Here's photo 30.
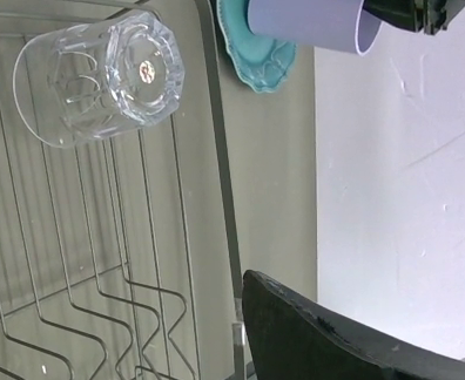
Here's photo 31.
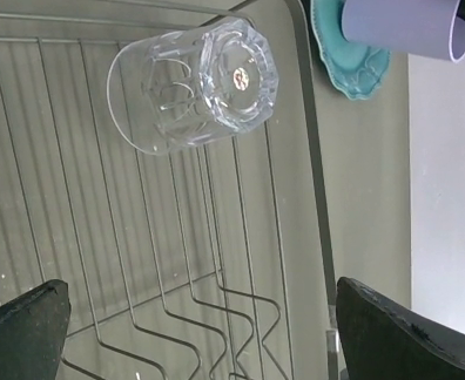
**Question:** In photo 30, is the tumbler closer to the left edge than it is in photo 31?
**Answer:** yes

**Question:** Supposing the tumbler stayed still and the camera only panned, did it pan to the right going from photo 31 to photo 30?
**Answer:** yes

